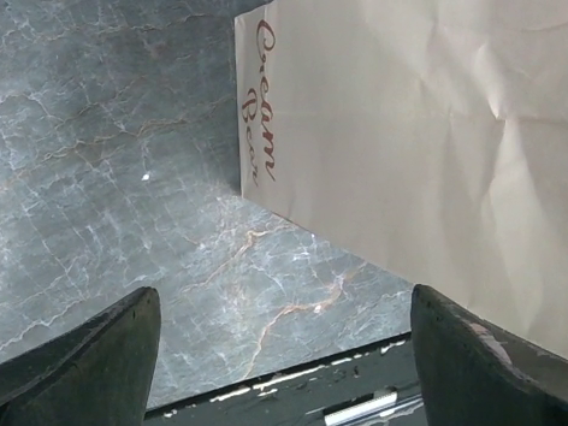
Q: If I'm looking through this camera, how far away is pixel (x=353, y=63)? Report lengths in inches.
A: It's about 8 inches away.
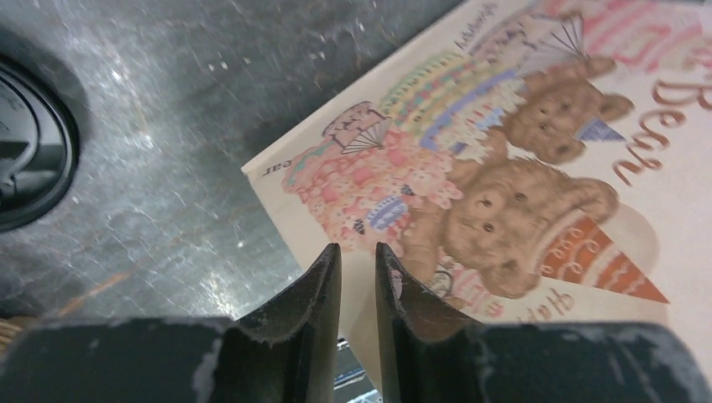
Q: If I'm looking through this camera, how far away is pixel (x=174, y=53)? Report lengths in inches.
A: It's about 8 inches away.
